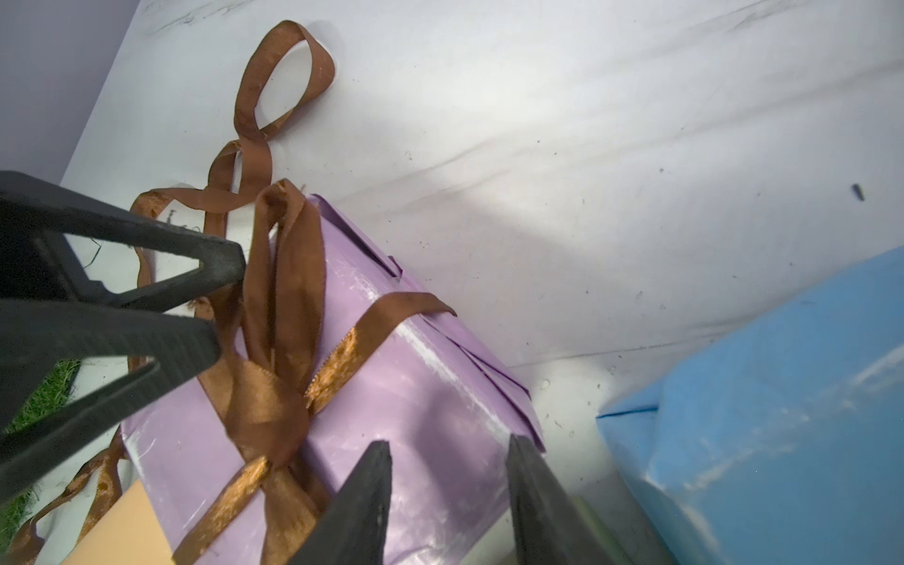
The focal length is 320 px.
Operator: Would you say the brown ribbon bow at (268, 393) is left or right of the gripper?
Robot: left
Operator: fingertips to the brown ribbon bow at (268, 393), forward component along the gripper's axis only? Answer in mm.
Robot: 20 millimetres
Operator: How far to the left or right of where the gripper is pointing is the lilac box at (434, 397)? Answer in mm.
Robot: left 5 millimetres
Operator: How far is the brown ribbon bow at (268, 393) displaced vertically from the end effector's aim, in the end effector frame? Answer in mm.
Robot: up 3 millimetres
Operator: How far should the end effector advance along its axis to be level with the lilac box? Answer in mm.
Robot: 15 millimetres
